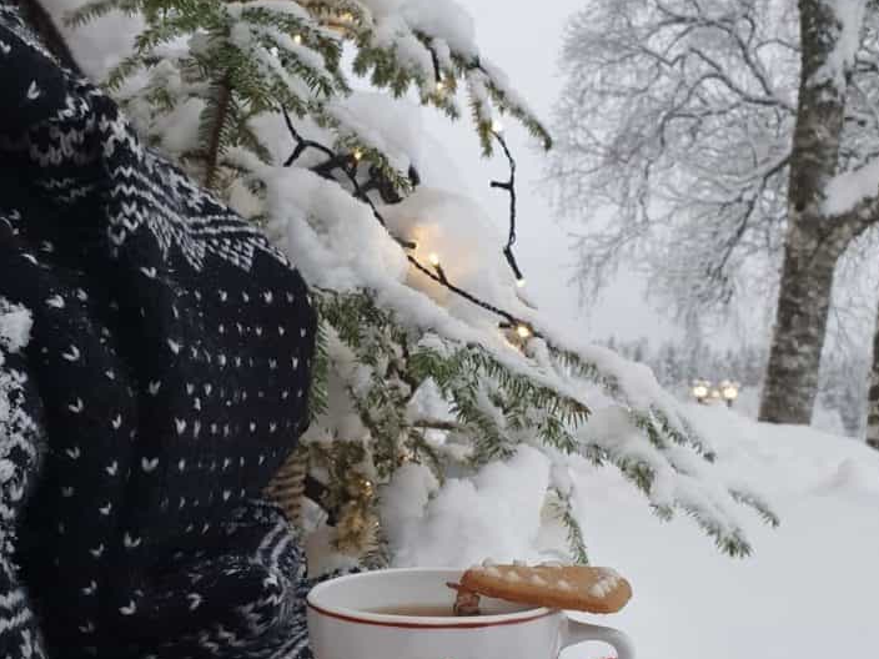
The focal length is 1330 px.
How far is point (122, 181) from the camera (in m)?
0.52
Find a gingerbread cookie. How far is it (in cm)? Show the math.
Location: (549, 585)
Endpoints: (461, 578), (631, 593)
Span in the image = √((631 − 461)² + (593 − 578)²) = 171 px
True span ≈ 6.2 cm
Distance = focal length × true span / span in the image = 1330 × 6.2 / 171 = 48.2 cm
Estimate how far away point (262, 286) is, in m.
0.61
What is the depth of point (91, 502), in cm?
49.9
